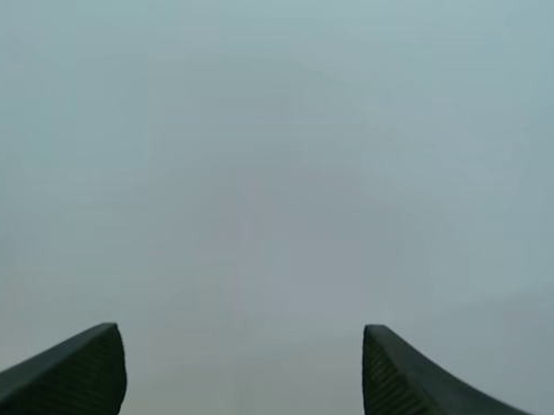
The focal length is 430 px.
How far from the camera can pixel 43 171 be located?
0.322 meters

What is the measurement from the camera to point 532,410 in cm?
27.3

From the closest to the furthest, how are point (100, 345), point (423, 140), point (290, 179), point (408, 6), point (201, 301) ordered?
point (100, 345)
point (408, 6)
point (423, 140)
point (290, 179)
point (201, 301)

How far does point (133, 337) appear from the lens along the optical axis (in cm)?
37.7

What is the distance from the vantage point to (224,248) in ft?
0.975

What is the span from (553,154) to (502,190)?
0.094 feet

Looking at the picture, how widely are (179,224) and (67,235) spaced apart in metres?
0.108

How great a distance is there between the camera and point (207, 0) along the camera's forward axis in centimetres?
22.8

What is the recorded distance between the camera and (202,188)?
28.1 centimetres

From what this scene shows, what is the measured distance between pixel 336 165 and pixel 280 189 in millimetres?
39

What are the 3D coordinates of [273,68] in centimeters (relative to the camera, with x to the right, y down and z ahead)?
(-0.2, -7.4, 23.2)

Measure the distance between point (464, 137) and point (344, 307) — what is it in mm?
135

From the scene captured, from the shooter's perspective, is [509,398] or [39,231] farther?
[39,231]

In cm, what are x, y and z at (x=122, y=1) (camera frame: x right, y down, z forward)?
(-8.5, -11.3, 24.3)

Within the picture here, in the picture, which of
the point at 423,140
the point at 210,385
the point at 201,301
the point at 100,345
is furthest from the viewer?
the point at 210,385

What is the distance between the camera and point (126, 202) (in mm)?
308

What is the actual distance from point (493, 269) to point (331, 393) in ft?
0.533

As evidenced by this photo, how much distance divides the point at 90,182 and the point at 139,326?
0.439 feet

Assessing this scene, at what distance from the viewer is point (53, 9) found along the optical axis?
26.0cm

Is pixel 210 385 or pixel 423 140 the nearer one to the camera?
pixel 423 140

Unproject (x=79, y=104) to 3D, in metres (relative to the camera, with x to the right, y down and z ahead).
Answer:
(-0.127, -0.066, 0.283)

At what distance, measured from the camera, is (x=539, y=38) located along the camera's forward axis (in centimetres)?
18.7

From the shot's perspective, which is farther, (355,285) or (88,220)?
(88,220)
